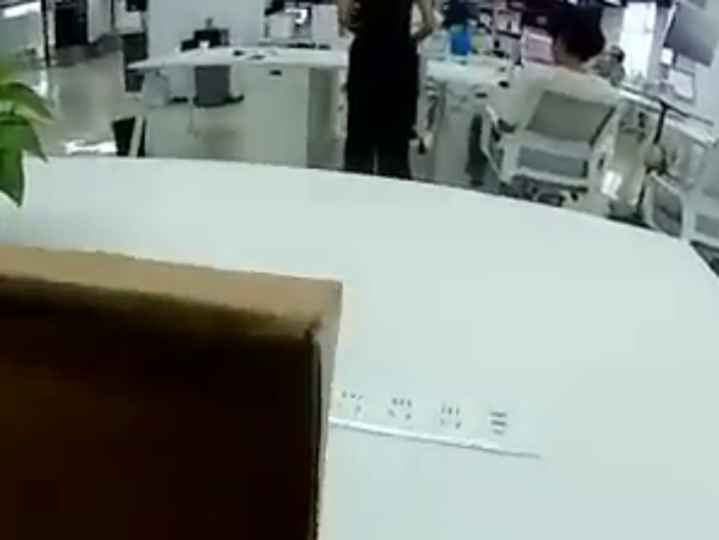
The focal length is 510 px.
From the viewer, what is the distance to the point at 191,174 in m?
0.854

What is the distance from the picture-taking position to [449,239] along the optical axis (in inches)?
27.67

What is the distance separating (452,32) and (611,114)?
10.758ft

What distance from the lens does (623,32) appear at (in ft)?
17.383

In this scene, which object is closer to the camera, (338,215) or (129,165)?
(338,215)

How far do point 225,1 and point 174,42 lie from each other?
0.682m

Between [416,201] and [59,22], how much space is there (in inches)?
240.47

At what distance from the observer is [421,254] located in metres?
0.650

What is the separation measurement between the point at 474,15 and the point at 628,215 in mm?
3569

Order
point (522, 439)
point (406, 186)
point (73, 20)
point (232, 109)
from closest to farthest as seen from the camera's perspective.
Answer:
point (522, 439)
point (406, 186)
point (232, 109)
point (73, 20)

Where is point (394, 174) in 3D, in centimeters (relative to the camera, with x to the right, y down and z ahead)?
(19.8, -52.2, 275.1)

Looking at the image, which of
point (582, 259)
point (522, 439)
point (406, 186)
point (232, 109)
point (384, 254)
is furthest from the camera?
point (232, 109)

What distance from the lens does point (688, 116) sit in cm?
276.7

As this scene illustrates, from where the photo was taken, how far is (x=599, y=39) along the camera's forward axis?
1800mm

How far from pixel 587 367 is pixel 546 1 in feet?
9.533

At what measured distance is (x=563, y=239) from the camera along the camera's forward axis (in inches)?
29.91

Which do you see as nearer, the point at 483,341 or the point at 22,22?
the point at 483,341

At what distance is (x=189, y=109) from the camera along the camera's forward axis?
435.8 centimetres

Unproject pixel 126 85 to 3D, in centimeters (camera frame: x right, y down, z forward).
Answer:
(-223.6, -191.3, 445.7)

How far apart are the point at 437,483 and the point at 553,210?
66.4 centimetres

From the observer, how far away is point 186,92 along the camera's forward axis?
4281 millimetres

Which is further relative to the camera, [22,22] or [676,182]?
[22,22]

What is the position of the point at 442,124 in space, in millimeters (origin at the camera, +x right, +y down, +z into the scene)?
(491, -843, 2830)
